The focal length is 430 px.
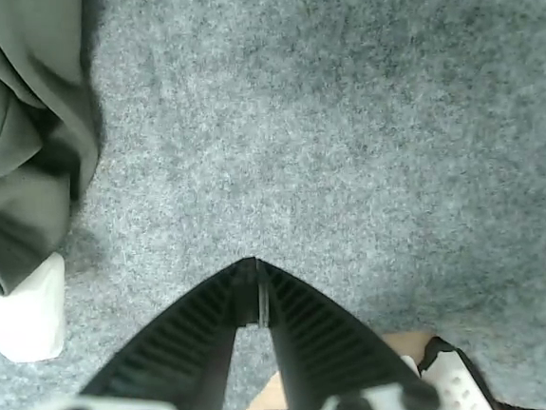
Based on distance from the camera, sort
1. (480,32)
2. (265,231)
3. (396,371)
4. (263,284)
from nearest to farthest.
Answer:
1. (396,371)
2. (263,284)
3. (480,32)
4. (265,231)

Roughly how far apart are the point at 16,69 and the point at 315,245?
146 millimetres

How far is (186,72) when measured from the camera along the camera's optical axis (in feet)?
0.60

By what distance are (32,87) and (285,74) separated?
0.325 feet

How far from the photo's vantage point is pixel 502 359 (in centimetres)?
23.6

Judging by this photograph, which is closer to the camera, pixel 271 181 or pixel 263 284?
pixel 263 284

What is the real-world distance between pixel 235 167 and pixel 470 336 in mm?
155

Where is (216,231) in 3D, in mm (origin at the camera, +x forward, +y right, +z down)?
(213, -28, 13)

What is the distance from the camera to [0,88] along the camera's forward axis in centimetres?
16.2

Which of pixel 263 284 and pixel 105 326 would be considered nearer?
pixel 263 284

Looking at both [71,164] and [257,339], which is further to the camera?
[257,339]

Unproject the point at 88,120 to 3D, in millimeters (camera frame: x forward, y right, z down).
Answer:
(182, -78, -36)

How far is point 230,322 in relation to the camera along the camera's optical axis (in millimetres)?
110

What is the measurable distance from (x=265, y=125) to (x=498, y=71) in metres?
0.10

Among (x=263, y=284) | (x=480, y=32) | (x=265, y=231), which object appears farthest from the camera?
(x=265, y=231)

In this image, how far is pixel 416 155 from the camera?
19.8cm

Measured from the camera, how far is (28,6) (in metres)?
0.15

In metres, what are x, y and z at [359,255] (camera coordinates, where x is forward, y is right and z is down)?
(0.216, 0.044, 0.025)

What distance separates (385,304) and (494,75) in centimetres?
12.1

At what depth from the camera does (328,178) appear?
0.663ft

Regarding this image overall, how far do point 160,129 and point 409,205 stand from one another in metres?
0.12

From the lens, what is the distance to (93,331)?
239 mm

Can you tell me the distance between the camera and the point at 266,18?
17.6 cm
